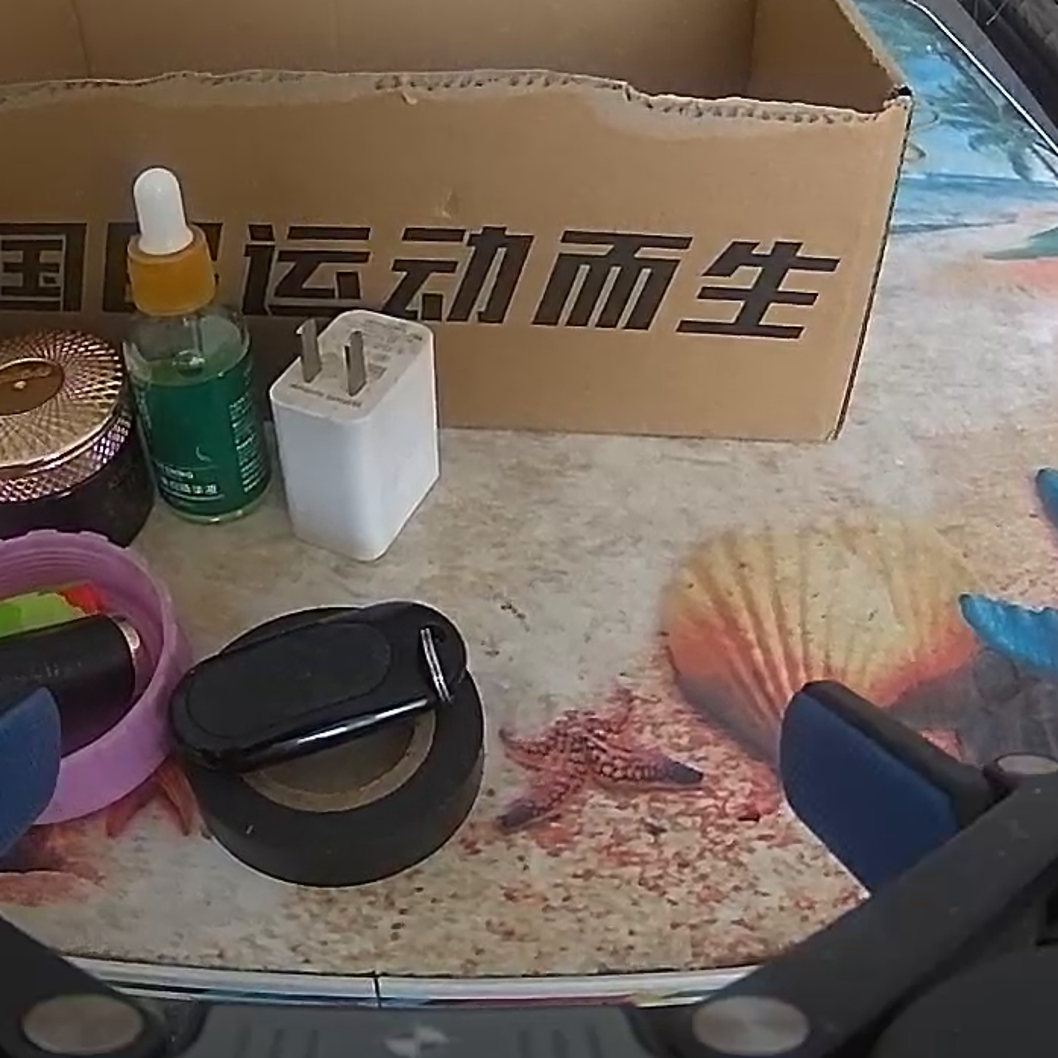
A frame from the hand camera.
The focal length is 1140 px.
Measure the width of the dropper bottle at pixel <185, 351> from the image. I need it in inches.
1.3 inches
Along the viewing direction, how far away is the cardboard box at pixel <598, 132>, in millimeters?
265 millimeters
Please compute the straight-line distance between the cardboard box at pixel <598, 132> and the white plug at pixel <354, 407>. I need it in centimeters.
8.9 centimeters
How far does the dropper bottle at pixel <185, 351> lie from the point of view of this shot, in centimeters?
28.1 centimeters
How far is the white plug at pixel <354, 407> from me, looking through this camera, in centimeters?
27.4 centimeters
